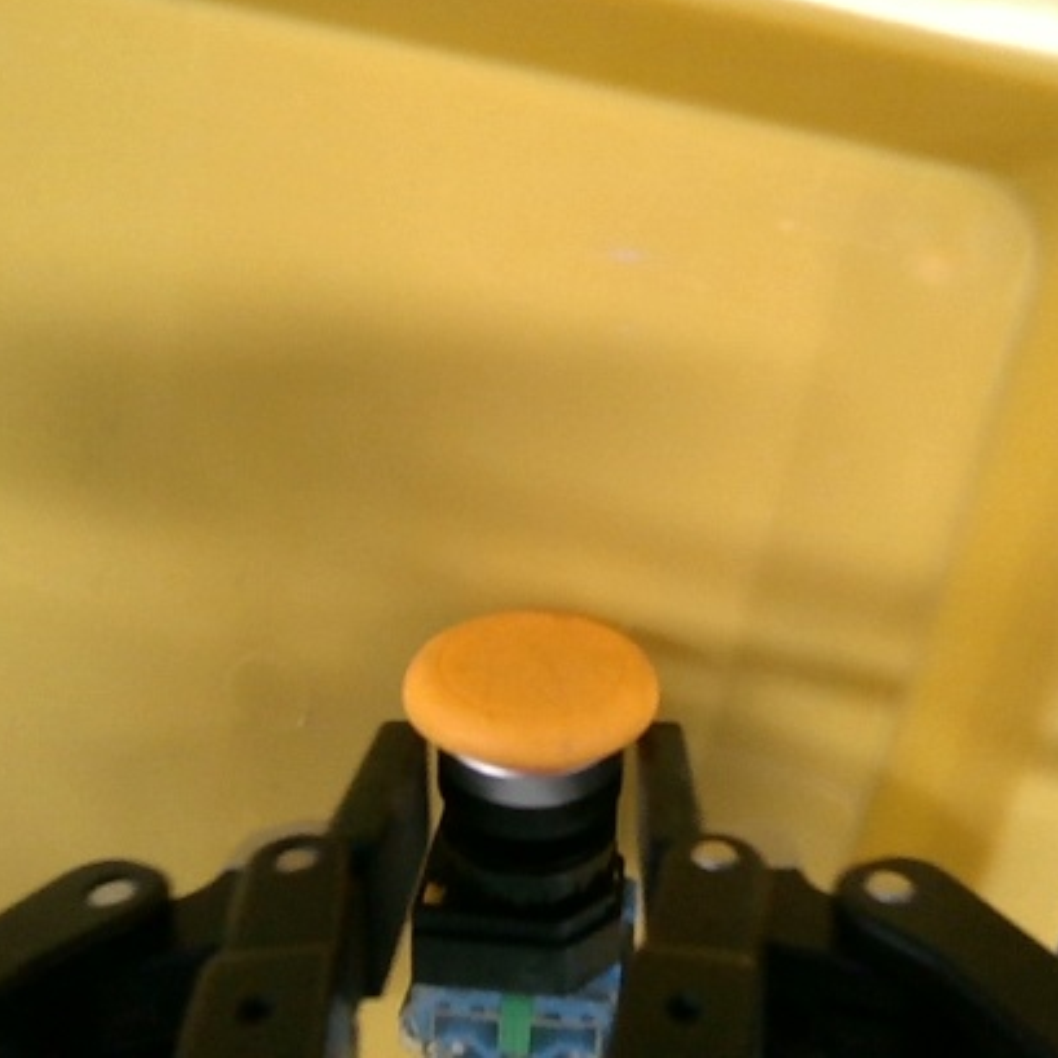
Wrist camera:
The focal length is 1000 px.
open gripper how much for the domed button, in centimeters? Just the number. 3.8
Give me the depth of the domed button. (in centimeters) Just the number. 14.0
